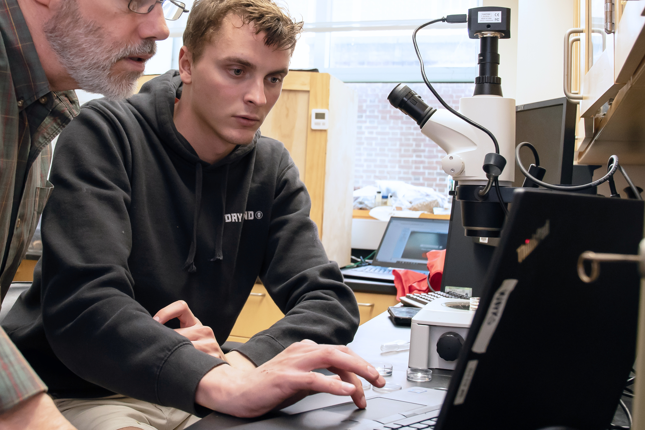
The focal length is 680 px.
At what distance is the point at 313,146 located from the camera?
9.31 feet

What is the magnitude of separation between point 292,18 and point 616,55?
85cm

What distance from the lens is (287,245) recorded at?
1489mm

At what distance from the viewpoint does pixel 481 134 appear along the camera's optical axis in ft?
4.68

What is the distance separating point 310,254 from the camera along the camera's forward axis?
146cm

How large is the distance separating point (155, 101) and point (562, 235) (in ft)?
3.38

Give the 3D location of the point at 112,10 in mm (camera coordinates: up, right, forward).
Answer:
(330, -338, 1058)

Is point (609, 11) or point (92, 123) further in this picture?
point (92, 123)

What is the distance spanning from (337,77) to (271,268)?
252 centimetres

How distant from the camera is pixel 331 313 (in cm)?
129

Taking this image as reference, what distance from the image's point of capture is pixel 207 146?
1.42 m

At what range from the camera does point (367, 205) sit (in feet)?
11.5

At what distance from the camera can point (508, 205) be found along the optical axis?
1.29m

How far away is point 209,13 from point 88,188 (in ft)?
1.66

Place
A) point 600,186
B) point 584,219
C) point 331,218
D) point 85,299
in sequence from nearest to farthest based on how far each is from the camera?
1. point 584,219
2. point 85,299
3. point 600,186
4. point 331,218

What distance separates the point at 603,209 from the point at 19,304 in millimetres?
1077

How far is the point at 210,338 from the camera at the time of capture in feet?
3.72

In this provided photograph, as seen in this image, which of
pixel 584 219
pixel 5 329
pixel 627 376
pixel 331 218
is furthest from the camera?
pixel 331 218

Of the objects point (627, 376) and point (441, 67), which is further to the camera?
point (441, 67)

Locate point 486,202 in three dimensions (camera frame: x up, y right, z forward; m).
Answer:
(0.03, 0.31, 1.34)

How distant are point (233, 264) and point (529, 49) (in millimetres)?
1826

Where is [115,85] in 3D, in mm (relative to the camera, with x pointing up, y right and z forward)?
(223, -358, 1142)

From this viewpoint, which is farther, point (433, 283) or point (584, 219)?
point (433, 283)
